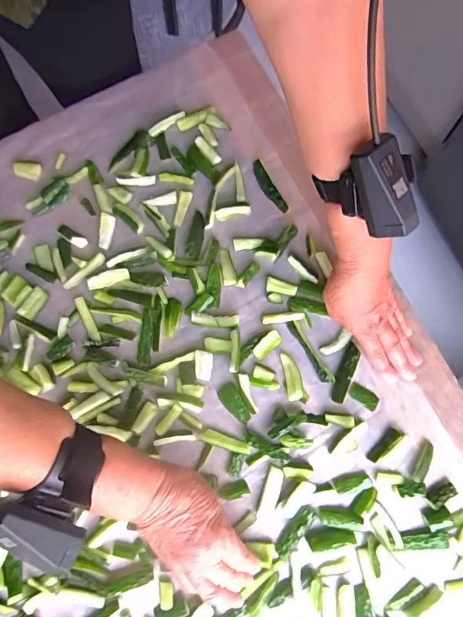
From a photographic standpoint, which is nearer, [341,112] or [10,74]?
[341,112]

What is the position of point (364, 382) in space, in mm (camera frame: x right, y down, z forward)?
(148, 82, 462)

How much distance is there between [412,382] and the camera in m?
0.45

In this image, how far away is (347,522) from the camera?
420 mm

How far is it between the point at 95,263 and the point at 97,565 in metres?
0.33

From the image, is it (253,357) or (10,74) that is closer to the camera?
(253,357)

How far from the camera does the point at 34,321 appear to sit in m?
0.49

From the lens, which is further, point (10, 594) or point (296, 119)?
point (10, 594)

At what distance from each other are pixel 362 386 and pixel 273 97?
375 millimetres

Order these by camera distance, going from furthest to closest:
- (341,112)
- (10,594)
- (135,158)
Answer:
(135,158)
(10,594)
(341,112)

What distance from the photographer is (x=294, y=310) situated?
1.560 ft

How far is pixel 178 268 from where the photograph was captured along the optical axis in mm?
491

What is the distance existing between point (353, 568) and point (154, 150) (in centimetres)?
52.2

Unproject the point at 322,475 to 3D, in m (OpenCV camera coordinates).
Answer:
(0.097, 0.179, 0.438)

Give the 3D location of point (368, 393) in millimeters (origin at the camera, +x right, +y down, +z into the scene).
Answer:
(151, 94, 456)

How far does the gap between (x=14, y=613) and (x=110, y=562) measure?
4.36 inches

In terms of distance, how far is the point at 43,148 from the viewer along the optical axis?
537mm

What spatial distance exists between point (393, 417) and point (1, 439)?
37.4cm

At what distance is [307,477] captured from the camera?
0.43 m

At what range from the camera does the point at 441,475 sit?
1.422ft

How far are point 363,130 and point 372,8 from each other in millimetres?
81

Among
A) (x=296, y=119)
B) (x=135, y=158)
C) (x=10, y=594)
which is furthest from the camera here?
(x=135, y=158)

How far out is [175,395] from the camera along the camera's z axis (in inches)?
18.05
